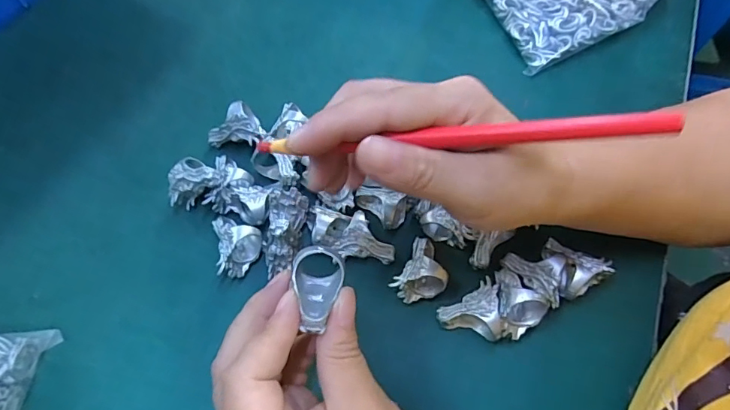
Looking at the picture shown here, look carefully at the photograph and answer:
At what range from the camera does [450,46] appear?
37.4 cm

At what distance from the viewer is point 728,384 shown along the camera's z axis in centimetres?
19.7

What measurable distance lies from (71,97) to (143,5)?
107 mm

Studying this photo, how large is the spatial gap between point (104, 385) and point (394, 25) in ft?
1.086

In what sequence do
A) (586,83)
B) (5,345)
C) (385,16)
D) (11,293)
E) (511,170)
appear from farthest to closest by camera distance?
(385,16) → (586,83) → (11,293) → (5,345) → (511,170)

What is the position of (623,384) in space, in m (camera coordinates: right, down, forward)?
(0.150, 0.104, 0.268)

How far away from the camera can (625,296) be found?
0.938ft

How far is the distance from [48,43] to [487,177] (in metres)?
0.387

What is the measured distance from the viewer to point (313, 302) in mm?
215

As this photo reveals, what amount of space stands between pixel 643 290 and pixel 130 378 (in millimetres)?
314

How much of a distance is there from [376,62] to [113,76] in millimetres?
212

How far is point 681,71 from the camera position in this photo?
0.356 meters

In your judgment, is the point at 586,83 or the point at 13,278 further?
the point at 586,83

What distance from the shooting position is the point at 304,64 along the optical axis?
1.219ft

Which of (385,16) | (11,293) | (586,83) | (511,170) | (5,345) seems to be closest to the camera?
(511,170)

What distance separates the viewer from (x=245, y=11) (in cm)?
40.0

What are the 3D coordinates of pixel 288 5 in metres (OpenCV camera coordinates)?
(-0.066, -0.172, 0.399)

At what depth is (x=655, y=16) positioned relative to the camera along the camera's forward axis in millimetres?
376

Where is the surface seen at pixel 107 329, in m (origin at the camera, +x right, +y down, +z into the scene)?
(-0.159, 0.077, 0.286)

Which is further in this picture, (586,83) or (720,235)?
(586,83)

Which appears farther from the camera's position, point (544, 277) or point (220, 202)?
point (220, 202)

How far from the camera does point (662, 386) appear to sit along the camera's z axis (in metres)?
0.223

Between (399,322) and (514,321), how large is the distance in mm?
68
